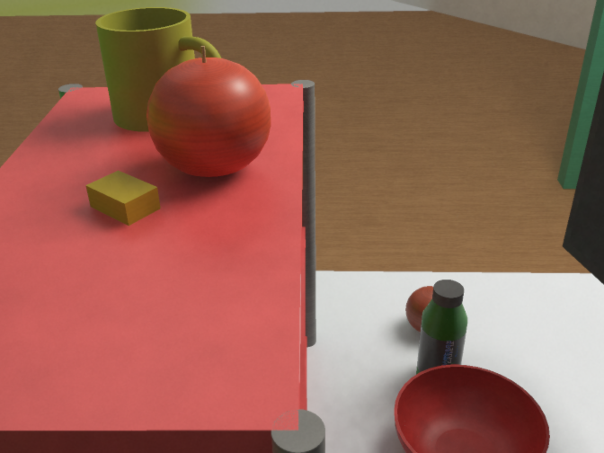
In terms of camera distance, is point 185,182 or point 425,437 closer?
point 185,182

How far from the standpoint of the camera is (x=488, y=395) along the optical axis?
651 millimetres

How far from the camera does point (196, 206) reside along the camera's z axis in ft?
1.34

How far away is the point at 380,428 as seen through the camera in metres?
0.65

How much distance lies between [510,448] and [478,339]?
16.2 centimetres

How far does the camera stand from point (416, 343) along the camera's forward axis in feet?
2.47

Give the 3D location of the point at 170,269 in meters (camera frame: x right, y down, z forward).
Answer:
(-0.072, 0.023, 0.352)

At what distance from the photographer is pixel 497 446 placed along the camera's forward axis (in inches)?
24.59

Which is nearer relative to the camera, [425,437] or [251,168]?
[251,168]

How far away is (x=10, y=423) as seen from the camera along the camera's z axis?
10.32 inches

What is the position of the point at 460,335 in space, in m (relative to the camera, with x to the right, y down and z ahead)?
(0.159, 0.110, 0.654)

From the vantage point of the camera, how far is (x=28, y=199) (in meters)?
0.42

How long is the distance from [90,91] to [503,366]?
0.52 meters

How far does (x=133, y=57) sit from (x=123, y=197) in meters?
0.14

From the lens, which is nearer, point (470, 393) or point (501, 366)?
point (470, 393)

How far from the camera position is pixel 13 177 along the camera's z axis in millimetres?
446

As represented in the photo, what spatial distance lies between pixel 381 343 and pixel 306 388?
124 mm
